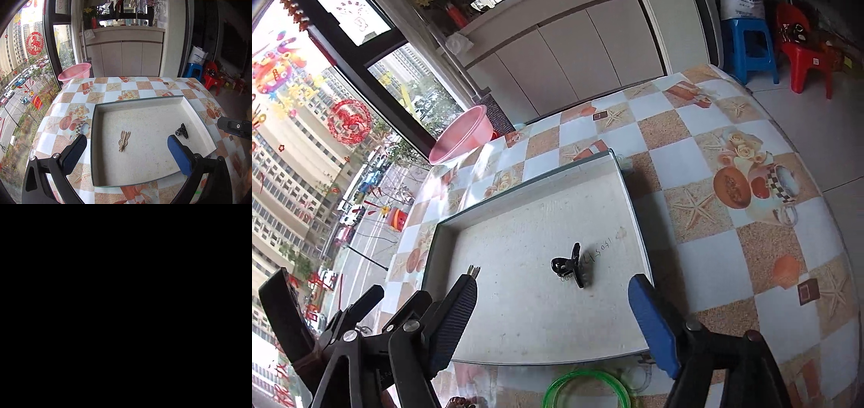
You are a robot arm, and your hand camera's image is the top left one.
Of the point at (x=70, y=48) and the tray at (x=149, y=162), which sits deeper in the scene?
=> point at (x=70, y=48)
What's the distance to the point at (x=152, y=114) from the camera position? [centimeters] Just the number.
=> 27.3
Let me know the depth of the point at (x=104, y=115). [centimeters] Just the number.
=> 27.5
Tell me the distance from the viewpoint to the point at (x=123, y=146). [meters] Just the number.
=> 0.205
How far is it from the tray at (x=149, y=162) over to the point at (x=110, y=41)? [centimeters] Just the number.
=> 136.8
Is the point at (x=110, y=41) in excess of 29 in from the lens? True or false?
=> true
